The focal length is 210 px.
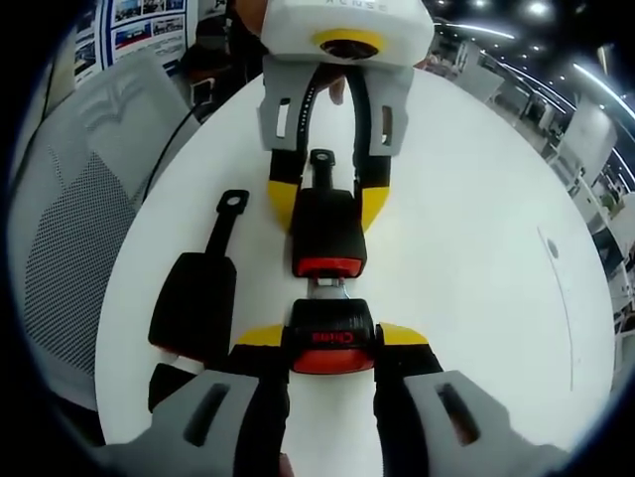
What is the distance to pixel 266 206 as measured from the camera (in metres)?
0.19

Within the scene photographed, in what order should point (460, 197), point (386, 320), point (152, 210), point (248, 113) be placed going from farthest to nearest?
1. point (248, 113)
2. point (460, 197)
3. point (152, 210)
4. point (386, 320)

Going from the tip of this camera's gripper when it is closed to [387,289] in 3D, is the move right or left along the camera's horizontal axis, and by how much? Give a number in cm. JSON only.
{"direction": "right", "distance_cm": 4.7}

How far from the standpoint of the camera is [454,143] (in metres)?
0.29

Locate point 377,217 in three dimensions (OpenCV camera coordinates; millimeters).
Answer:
(51, -20, 191)

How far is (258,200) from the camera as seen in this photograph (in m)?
0.19

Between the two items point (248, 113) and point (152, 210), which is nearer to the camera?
point (152, 210)

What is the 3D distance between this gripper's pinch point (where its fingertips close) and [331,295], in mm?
27

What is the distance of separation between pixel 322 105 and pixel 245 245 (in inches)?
11.36

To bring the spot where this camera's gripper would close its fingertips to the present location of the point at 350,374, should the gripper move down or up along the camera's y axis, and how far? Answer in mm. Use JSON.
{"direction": "down", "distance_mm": 30}

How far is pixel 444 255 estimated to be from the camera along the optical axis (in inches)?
6.93

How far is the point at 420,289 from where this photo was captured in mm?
159

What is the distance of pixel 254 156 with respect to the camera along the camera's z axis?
22.9 centimetres

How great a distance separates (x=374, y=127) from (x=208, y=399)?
0.15 m

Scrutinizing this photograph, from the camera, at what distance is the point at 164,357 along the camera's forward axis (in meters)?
0.10

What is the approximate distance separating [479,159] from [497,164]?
0.182 ft

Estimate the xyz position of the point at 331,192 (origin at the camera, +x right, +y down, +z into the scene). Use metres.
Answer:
(0.007, -0.038, 0.169)

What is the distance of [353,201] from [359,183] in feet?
0.07

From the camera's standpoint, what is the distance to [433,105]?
0.38 metres

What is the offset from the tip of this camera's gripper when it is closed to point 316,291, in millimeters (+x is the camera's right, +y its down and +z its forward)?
(-9, -26, 13)

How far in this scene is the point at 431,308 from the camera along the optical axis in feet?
0.49

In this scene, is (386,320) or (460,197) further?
(460,197)

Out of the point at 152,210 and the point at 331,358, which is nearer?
the point at 331,358

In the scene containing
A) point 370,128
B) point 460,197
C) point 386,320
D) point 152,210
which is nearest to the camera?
point 370,128

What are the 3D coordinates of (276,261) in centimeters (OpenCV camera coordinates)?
(-3.7, 1.8, 16.2)

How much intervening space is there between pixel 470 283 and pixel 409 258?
0.235ft

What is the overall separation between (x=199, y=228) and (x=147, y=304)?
88mm
